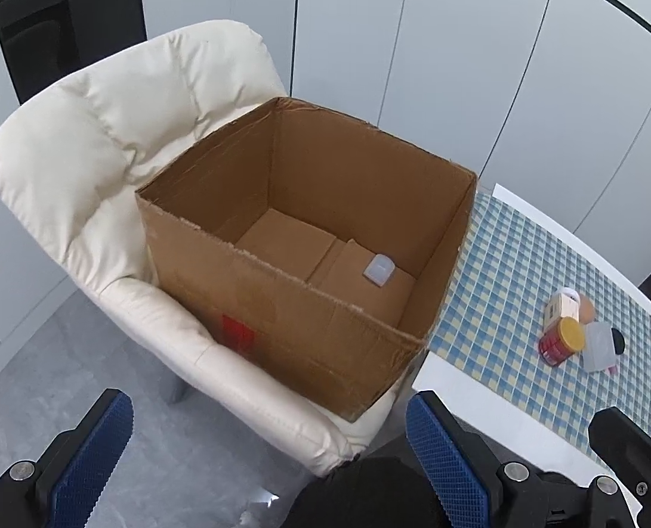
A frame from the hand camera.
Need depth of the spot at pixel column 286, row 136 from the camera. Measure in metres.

0.519 metres

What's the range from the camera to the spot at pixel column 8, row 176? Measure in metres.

0.276 metres

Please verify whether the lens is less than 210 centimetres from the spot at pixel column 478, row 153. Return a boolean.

true

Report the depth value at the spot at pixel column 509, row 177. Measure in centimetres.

131.0 centimetres

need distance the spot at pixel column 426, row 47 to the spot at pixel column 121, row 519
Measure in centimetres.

168.2 centimetres

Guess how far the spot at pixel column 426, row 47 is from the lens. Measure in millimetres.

1133 millimetres

